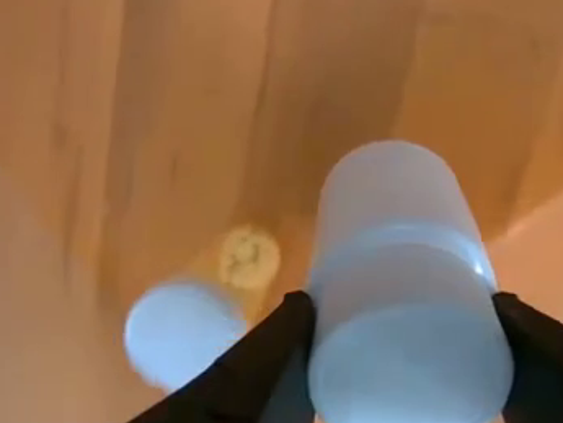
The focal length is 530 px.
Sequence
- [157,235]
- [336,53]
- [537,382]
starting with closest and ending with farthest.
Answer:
[537,382]
[336,53]
[157,235]

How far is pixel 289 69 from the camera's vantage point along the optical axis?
0.156m

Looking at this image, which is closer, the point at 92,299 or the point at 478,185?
the point at 478,185

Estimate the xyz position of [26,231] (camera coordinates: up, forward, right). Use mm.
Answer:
(-7, 185, -81)

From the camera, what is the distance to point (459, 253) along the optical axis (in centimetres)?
9.5

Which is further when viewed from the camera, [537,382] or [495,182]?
[495,182]

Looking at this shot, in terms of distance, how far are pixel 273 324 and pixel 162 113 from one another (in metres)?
0.096

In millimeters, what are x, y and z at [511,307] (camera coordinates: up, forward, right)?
(-17, 91, 42)

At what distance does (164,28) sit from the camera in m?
0.160

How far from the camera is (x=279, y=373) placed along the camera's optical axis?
73 mm

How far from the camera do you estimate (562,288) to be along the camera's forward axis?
15.8 cm

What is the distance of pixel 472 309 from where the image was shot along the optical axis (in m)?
0.079

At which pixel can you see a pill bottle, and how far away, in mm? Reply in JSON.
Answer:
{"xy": [403, 299], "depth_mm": 80}

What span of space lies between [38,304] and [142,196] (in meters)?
0.055

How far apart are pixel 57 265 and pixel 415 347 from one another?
14.1 centimetres

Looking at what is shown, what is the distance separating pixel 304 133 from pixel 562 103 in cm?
7.6

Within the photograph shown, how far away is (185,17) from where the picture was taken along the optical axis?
0.159m

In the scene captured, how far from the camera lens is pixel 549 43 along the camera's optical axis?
14.1cm
